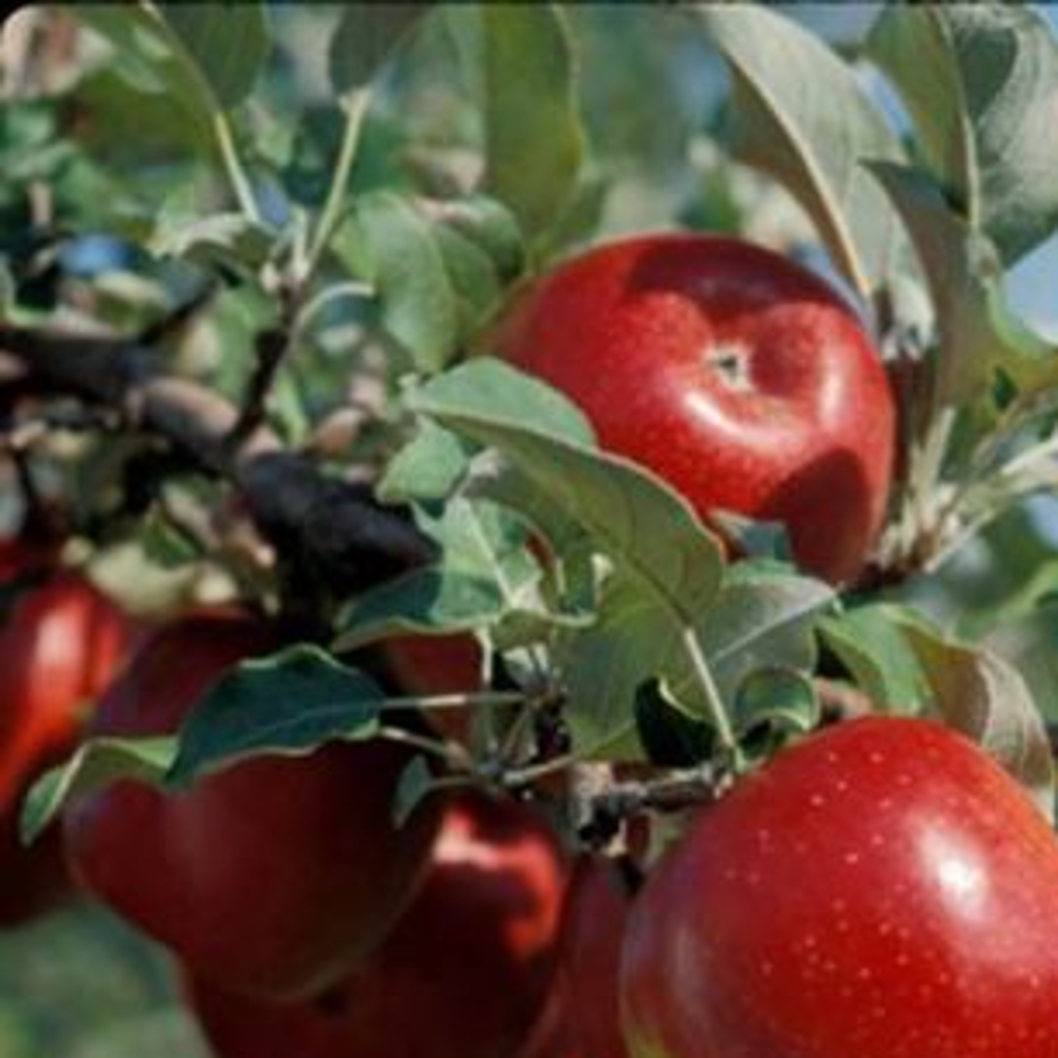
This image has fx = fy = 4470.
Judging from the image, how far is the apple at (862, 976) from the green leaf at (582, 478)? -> 9 cm
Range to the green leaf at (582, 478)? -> 68 cm
